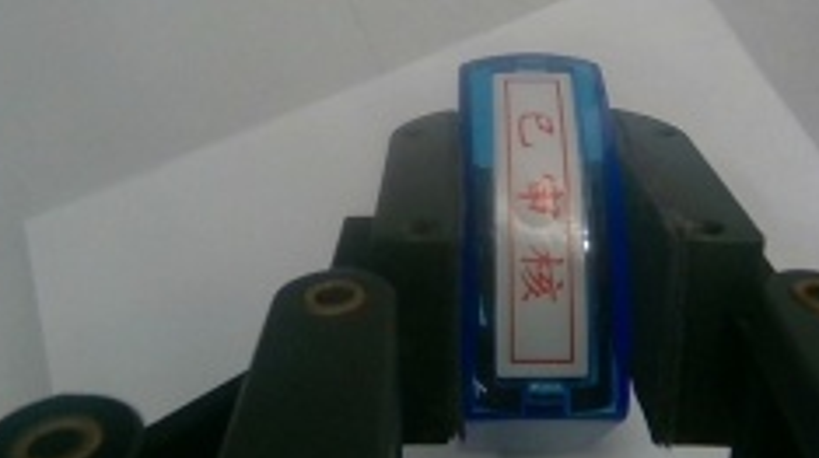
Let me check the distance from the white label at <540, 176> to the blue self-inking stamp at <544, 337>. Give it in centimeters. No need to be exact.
2
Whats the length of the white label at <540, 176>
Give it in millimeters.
35
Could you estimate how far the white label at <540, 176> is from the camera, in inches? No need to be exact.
3
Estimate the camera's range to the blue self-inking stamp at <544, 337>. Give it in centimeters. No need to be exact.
8
